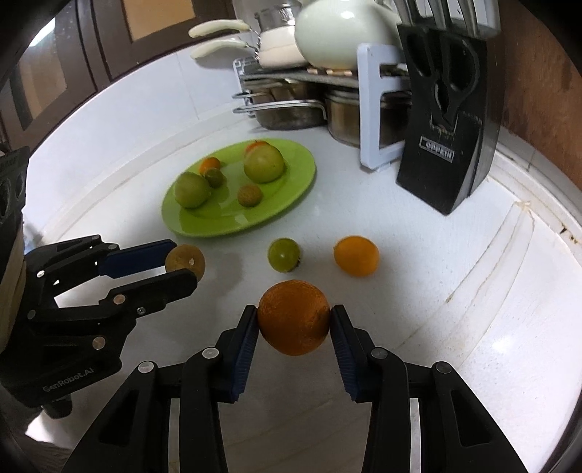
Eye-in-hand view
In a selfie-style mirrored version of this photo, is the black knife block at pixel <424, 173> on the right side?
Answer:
no
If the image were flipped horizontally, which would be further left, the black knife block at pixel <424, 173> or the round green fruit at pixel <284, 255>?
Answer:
the black knife block
